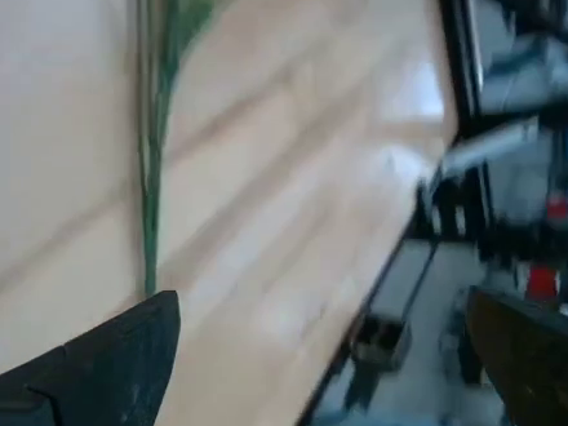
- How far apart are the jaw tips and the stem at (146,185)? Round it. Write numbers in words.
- fourteen centimetres
